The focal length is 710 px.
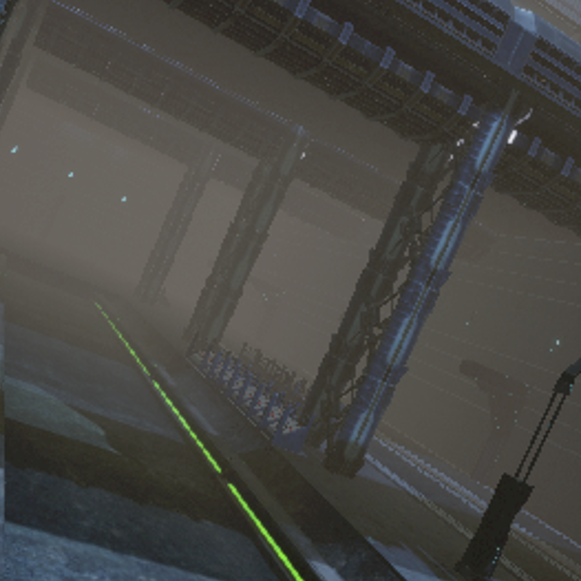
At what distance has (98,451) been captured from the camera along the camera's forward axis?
16.5 metres

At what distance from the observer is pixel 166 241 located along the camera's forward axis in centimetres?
4801

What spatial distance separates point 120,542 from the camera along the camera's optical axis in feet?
40.1

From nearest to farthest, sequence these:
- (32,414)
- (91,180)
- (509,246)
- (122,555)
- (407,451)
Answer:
(122,555), (32,414), (407,451), (509,246), (91,180)

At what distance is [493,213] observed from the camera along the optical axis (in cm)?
3595

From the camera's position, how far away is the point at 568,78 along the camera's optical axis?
834 inches

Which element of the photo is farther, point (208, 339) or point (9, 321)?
point (208, 339)

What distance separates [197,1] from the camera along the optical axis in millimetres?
18257

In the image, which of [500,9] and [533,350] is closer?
[500,9]

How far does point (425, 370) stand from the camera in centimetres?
4038

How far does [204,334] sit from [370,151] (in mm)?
11659

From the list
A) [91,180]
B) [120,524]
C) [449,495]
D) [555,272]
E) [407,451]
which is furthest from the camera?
[91,180]

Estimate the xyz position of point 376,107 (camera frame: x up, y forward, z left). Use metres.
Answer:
(5.15, 20.71, -2.31)

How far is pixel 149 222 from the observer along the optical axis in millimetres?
76218

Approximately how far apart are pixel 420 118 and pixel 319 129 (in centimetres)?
1340

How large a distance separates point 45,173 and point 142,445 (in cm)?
5913

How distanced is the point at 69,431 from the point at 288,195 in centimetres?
3574

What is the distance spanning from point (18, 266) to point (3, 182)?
30305 millimetres

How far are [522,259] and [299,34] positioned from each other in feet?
74.0

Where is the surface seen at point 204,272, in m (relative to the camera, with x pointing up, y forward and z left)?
(1.84, 79.22, 10.05)

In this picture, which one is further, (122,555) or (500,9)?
(500,9)

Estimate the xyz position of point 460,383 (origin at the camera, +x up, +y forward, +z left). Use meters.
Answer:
(-4.88, 37.49, -8.54)

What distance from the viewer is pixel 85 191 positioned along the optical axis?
240ft
